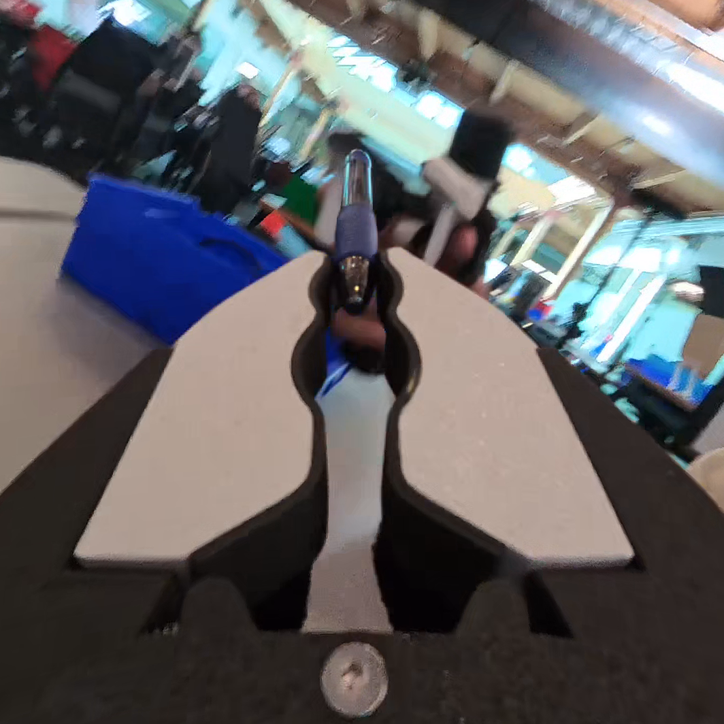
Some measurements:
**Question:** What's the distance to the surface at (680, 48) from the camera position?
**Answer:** 329.9cm

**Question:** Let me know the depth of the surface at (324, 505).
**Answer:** 7.6cm

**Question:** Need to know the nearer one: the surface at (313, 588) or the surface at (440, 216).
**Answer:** the surface at (440, 216)

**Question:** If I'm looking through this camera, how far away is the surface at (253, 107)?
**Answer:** 237.1cm

